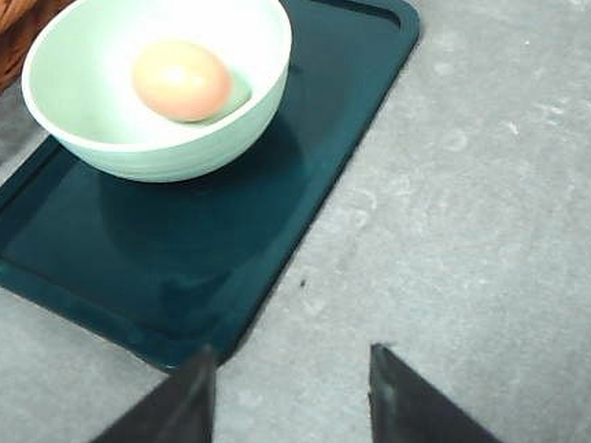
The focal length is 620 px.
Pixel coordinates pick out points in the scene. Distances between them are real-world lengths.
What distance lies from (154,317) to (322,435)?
9.4 centimetres

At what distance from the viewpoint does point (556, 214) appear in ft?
1.00

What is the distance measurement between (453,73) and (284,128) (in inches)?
4.17

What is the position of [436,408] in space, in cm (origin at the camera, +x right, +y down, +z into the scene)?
(2.2, 2.9, 9.7)

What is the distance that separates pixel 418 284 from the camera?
291 millimetres

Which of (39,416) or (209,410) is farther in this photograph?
(39,416)

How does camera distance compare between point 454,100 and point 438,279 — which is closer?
point 438,279

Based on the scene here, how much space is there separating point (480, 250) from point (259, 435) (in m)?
0.13

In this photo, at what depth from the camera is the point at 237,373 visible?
0.28m

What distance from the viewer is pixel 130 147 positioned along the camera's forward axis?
0.891ft

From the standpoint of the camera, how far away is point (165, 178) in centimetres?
29.8

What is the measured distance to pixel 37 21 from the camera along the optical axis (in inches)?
14.92

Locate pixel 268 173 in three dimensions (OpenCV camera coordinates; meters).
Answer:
(-0.015, -0.026, 0.332)

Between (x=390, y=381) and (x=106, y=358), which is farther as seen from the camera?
(x=106, y=358)

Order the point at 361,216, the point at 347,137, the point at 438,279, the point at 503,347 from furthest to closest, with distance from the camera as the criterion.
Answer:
1. the point at 347,137
2. the point at 361,216
3. the point at 438,279
4. the point at 503,347

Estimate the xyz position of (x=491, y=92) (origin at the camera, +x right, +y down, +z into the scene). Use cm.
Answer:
(11.2, -7.3, 35.4)

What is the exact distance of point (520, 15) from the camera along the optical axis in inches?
15.26

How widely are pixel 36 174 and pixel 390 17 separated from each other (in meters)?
0.23

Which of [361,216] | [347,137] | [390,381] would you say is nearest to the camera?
[390,381]

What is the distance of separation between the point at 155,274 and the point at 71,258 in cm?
4.6

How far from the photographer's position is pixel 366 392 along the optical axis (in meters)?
0.27

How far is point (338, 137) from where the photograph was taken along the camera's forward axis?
338 millimetres

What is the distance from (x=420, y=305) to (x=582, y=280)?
0.243 feet
